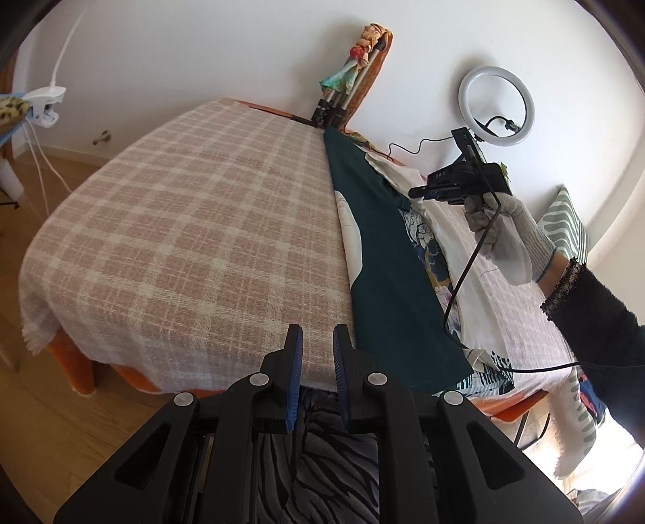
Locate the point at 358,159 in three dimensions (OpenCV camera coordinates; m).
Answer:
(0.084, -0.222, 0.469)

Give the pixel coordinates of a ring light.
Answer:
[496,107]

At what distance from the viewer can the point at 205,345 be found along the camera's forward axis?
0.140 meters

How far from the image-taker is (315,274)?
214 millimetres

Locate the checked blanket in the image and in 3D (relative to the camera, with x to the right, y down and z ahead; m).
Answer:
(181,241), at (-0.112, -0.021, 0.180)

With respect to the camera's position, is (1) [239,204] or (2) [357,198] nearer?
(1) [239,204]

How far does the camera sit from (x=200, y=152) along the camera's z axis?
0.277m

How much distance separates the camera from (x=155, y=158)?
237 millimetres

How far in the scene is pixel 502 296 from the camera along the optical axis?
1.238 feet

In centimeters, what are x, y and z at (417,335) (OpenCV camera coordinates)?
(9.0, 6.2, 20.7)

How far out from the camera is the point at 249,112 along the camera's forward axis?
462 mm

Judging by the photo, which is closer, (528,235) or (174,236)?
(174,236)

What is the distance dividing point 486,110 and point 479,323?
67.8 centimetres

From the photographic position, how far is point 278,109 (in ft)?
1.890

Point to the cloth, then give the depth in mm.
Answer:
(386,261), 258 mm

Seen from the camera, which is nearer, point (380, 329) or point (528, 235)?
point (380, 329)

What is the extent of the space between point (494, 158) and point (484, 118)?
6.21 inches

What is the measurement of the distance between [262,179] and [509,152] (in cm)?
85.1

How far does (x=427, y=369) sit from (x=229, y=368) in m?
0.159

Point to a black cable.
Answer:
(461, 279)

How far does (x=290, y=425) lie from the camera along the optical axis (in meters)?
0.064
